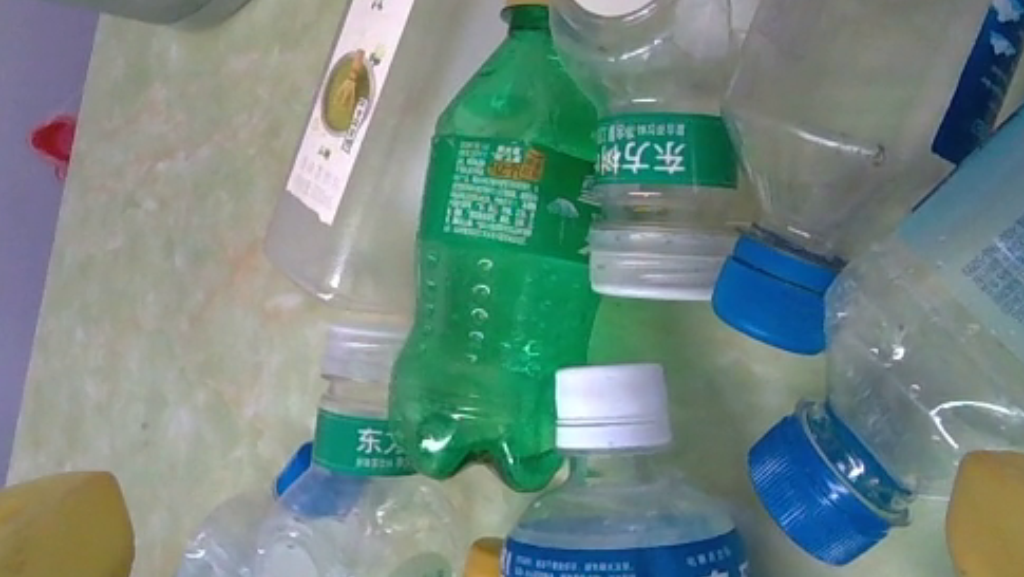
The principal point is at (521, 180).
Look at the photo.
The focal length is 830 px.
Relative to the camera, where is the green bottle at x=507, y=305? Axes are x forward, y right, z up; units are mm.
(232, -4, -35)

